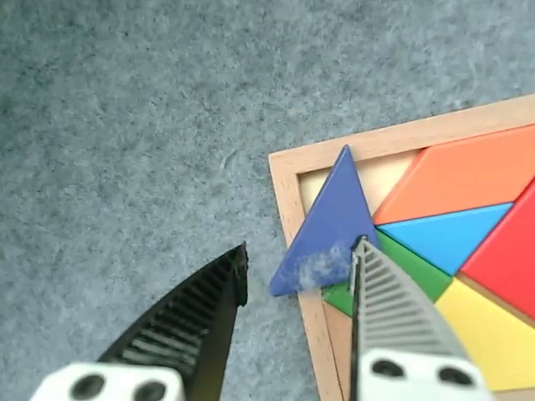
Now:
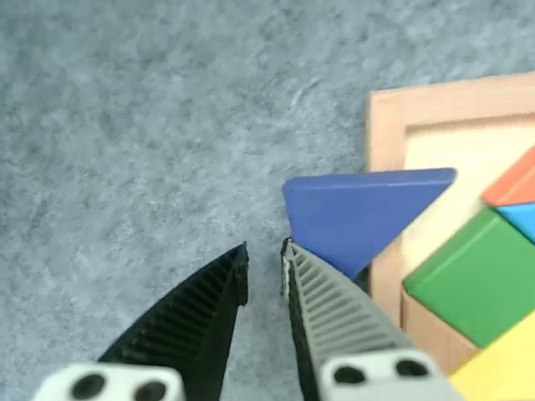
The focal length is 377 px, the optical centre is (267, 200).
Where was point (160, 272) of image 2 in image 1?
[145, 299]
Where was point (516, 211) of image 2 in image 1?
[391, 228]
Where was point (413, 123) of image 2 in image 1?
[302, 170]
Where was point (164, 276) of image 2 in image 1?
[147, 302]
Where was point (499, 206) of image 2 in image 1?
[379, 225]
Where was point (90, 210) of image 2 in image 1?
[93, 254]
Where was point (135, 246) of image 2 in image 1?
[124, 280]
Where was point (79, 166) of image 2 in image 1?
[84, 223]
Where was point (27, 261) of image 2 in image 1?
[49, 297]
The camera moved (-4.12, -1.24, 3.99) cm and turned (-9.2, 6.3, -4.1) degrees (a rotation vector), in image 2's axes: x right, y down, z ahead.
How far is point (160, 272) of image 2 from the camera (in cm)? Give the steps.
Match in image 1: (145, 299)
Lens distortion: small
Without the rotation = (145, 299) rotated by (9.2, -6.3, 4.1) degrees = (97, 229)
Disparity in x = 97 - 160 = -63 px
Pixels from centre = 97 - 267 = -170 px
Depth = (focal length * move right - pixels from centre * move ahead) / disparity = (377 * (-4.12) - (-170) * 3.99) / (-63) = (-1553.24 - (-678.3)) / (-63) = -874.94 / (-63) = 13.9 cm
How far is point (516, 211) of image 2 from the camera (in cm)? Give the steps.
Match in image 1: (391, 228)
Lens distortion: small
Without the rotation = (391, 228) rotated by (9.2, -6.3, 4.1) degrees = (346, 174)
Disparity in x = 346 - 516 = -170 px
Pixels from centre = 346 - 267 = 79 px
Depth = (focal length * move right - pixels from centre * move ahead) / disparity = (377 * (-4.12) - 79 * 3.99) / (-170) = (-1553.24 - 315.21) / (-170) = -1868.45 / (-170) = 11.0 cm
